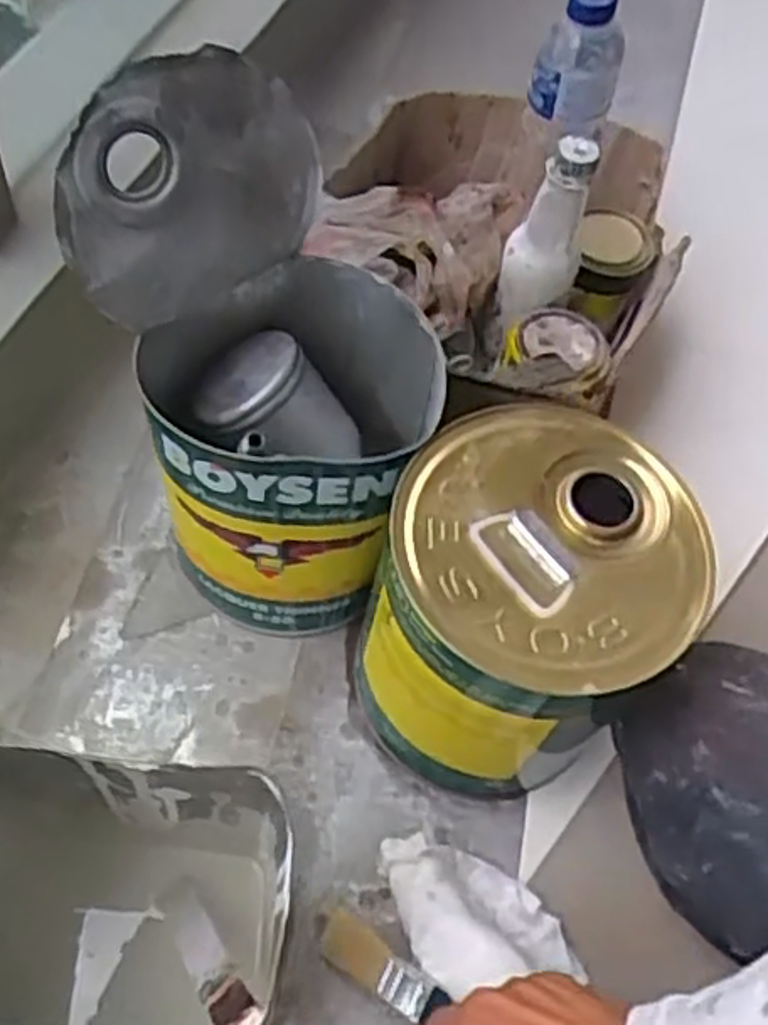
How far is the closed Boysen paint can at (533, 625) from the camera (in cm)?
60.0
